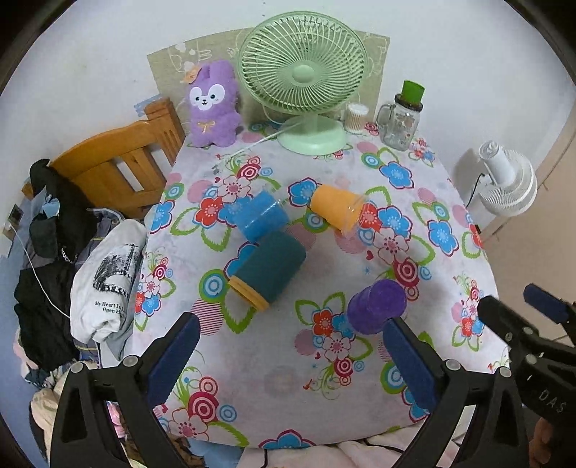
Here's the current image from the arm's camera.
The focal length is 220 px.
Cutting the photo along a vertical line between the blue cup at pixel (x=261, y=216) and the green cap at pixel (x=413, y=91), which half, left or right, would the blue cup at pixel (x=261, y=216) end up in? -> Left
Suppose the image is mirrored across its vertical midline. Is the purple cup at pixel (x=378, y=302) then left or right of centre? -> Left
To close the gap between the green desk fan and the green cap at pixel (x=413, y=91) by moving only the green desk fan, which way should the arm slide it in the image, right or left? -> Right
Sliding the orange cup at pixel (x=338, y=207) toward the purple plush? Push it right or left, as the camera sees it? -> Left
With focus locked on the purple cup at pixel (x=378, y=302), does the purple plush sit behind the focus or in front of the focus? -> Behind the focus
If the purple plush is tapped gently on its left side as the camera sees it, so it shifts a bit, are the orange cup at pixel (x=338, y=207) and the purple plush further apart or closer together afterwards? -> Closer together
